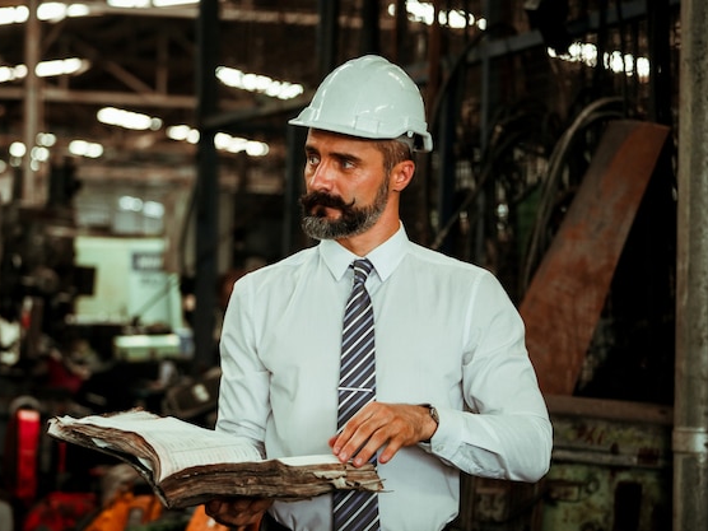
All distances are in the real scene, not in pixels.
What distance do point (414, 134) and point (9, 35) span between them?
1711cm

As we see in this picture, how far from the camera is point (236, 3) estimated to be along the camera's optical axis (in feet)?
31.6

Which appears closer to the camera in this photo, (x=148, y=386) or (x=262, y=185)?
(x=148, y=386)

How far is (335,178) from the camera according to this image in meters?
2.59

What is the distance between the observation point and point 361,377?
8.44 ft

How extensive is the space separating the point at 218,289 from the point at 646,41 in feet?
18.8

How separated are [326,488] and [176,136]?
24256 millimetres

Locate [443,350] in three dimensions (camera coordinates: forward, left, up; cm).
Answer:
(258, -19, -18)

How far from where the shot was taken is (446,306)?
8.58 feet

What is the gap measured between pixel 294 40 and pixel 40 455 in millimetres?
3504

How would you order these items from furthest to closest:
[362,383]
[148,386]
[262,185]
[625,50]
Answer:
[262,185]
[148,386]
[625,50]
[362,383]

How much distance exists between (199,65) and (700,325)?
581 cm

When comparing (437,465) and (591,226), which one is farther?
(591,226)

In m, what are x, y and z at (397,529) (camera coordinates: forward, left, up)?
(2.59, -0.09, -0.56)

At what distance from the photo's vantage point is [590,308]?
402 centimetres

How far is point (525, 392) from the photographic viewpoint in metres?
2.51

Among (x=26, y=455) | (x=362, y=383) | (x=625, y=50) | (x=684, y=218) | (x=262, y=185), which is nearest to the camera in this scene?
(x=362, y=383)

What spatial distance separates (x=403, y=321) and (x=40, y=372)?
8.34 meters

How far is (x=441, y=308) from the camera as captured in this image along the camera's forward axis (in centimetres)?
262

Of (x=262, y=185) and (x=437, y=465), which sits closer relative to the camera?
(x=437, y=465)

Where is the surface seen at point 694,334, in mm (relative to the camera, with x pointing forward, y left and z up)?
(3570, -994, -201)

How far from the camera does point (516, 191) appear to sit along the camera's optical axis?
5.48 m

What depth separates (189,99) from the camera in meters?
21.0
